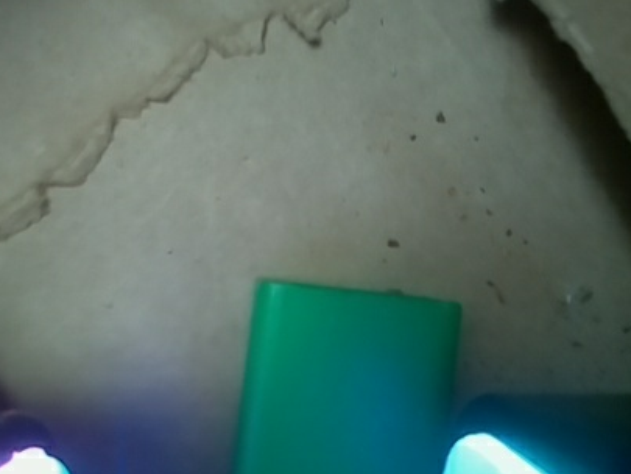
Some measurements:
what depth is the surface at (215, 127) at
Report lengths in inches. 3.4 inches
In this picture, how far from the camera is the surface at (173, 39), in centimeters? 8.5 centimeters
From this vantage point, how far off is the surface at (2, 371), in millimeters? 78 millimeters
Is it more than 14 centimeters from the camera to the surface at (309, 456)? no
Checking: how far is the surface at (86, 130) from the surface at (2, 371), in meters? 0.043 meters
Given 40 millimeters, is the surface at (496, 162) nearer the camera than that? no
